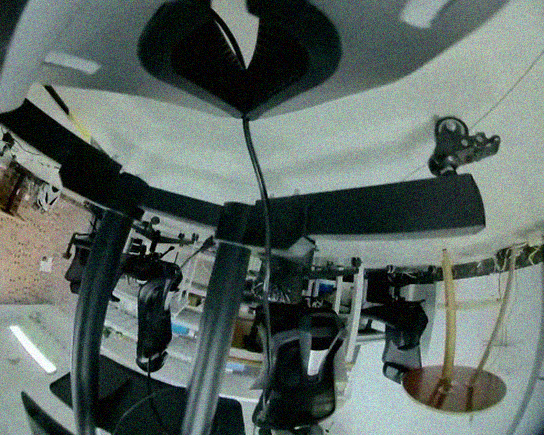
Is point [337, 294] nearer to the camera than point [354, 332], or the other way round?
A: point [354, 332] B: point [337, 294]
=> A
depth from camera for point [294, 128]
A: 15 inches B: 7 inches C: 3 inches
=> B
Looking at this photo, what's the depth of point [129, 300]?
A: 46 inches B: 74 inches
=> A
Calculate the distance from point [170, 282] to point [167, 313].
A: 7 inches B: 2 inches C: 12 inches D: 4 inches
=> C
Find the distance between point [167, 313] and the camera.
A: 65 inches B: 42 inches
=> B
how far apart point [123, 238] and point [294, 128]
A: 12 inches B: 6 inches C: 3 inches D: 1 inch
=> A
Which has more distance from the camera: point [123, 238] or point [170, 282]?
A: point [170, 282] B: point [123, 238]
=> A
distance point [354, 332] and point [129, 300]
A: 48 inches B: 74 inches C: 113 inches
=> B
